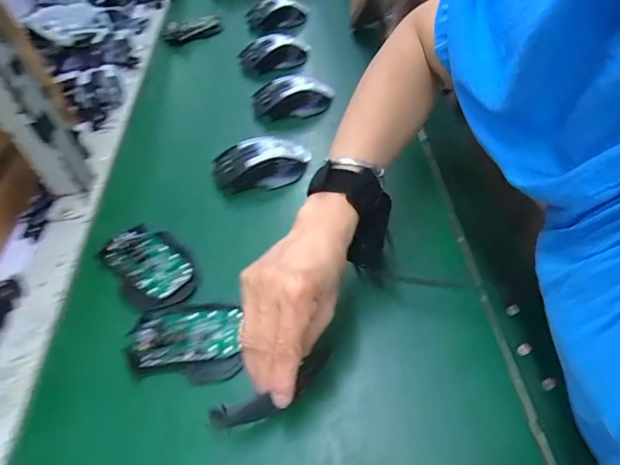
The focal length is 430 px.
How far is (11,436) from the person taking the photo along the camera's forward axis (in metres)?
0.370

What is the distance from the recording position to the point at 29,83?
0.467 m

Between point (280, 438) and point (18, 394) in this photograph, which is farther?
point (18, 394)

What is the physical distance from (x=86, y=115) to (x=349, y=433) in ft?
1.901

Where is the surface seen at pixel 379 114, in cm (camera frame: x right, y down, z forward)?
(6.1, -10.3, 37.3)

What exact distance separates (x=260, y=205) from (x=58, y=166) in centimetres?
22.7

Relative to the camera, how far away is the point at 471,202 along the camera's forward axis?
0.725m

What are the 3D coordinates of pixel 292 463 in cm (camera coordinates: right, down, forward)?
(-1.3, 17.0, 32.2)

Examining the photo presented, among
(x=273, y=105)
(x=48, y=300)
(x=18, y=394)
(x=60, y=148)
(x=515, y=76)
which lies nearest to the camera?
(x=515, y=76)

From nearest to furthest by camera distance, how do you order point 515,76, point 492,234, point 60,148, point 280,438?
1. point 515,76
2. point 280,438
3. point 60,148
4. point 492,234

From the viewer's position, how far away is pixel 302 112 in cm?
61.2

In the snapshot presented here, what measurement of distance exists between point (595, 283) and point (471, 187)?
528mm

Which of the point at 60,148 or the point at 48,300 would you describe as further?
the point at 60,148

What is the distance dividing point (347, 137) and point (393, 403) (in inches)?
8.96

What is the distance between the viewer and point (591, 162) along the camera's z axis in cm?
21.2

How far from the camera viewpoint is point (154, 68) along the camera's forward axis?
74.5 cm

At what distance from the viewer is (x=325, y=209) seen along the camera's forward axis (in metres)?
0.356

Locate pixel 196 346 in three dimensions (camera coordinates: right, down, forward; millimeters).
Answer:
(-98, 100, 388)

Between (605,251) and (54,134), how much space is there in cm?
52.5

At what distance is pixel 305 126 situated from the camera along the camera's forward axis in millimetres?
620

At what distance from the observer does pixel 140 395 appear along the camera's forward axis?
381 mm

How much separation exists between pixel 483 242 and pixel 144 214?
1.774 ft

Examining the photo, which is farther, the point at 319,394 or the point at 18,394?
the point at 18,394
